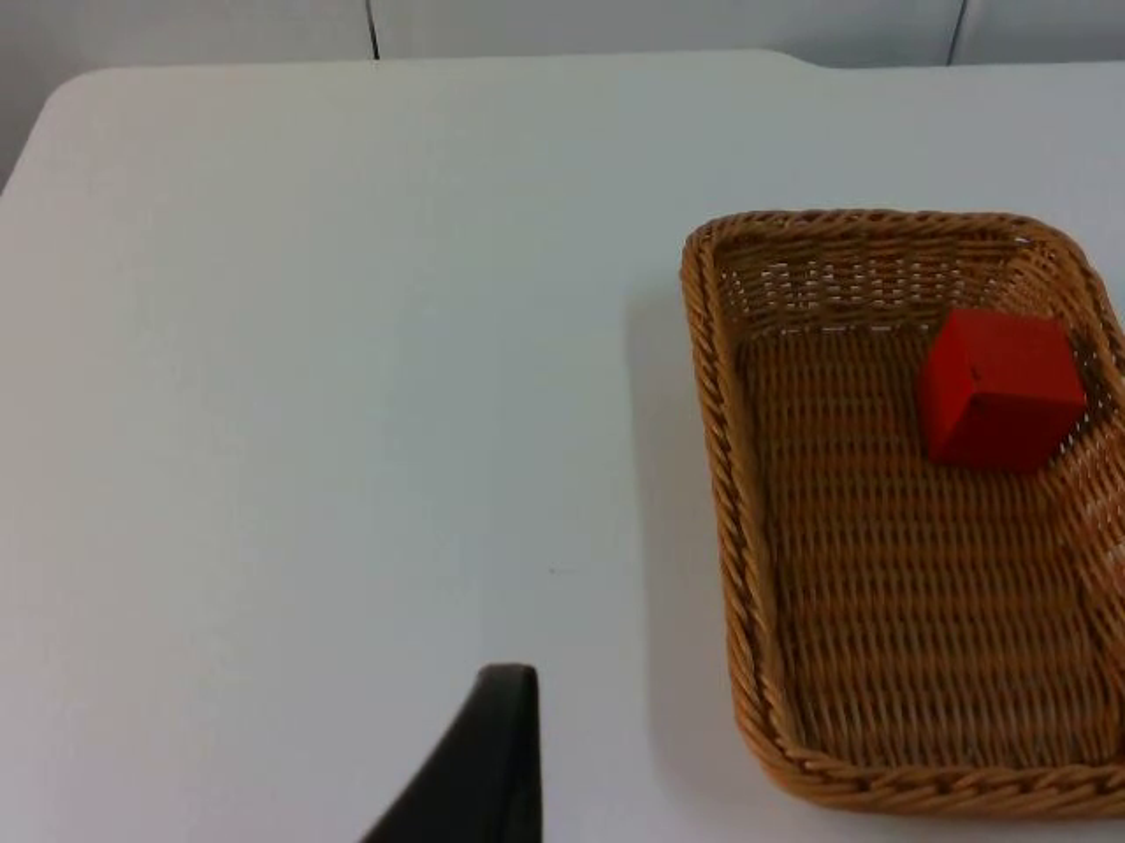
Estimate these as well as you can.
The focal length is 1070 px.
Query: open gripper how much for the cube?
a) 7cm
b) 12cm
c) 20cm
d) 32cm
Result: a
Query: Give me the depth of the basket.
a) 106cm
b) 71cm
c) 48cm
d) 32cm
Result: c
